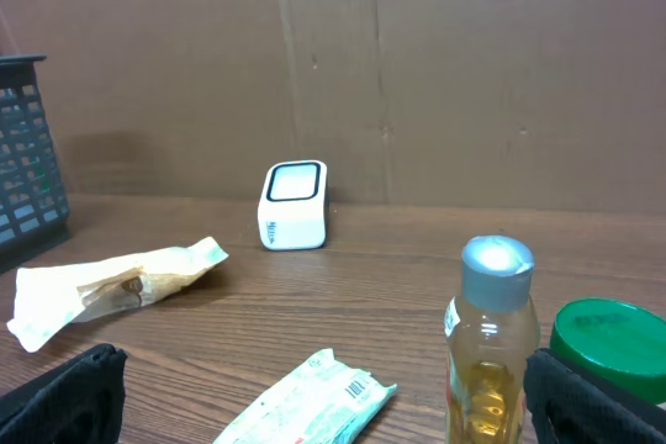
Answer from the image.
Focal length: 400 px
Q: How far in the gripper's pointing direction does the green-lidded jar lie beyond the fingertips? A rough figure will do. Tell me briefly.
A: Still 113 mm.
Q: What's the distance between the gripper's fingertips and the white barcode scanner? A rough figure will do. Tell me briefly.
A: About 442 mm from the white barcode scanner.
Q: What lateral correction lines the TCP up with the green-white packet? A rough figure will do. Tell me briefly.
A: For the green-white packet: 13 mm left.
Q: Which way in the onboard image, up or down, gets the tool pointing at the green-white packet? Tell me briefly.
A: Down, toward the green-white packet.
